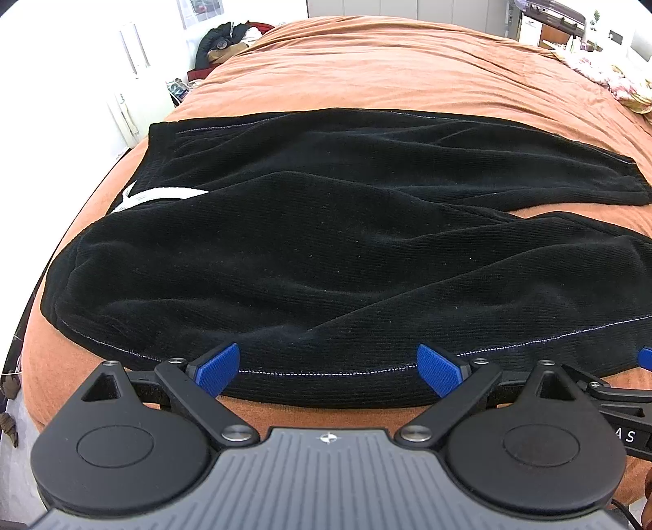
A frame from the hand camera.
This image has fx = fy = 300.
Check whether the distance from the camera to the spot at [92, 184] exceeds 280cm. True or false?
false
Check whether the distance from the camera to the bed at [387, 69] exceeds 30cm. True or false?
true
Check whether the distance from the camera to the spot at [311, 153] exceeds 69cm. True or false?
false
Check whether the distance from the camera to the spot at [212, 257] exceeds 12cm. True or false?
true
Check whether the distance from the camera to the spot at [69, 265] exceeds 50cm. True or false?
false
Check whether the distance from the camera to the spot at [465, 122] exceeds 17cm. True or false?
true
